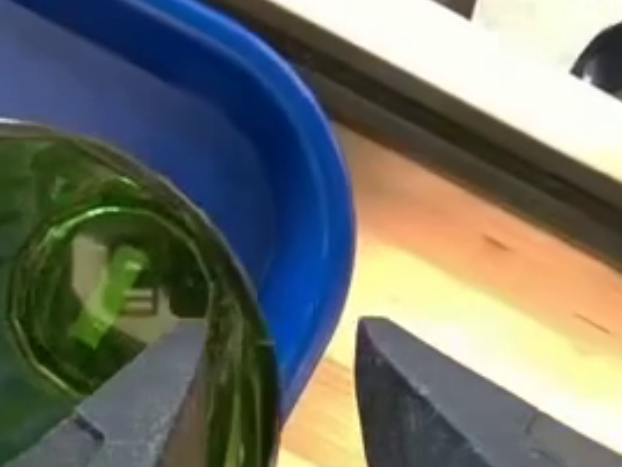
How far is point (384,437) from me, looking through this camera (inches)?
About 3.7 inches.
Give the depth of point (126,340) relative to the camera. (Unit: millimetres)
Estimated at 129 millimetres.
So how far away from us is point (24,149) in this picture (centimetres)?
The camera is 11.9 centimetres from point (24,149).
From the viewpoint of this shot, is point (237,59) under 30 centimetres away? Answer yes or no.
Yes.
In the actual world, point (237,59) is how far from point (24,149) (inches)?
3.8 inches or so.
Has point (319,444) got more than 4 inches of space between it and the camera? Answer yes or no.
Yes.
